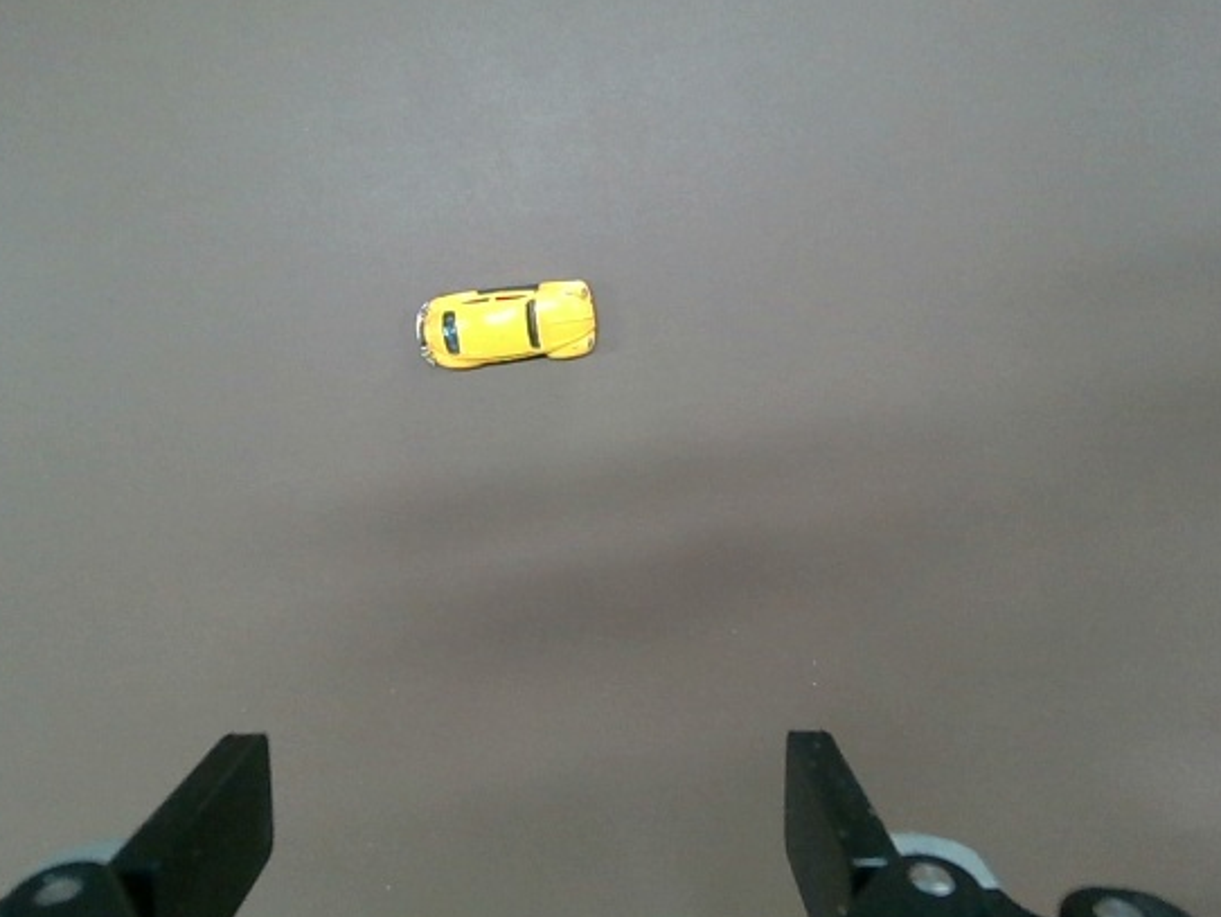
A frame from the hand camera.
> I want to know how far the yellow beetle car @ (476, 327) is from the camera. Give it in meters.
0.528 m.
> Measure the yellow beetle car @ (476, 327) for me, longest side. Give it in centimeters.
11.0 cm.
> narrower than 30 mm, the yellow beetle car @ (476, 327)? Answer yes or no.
No.
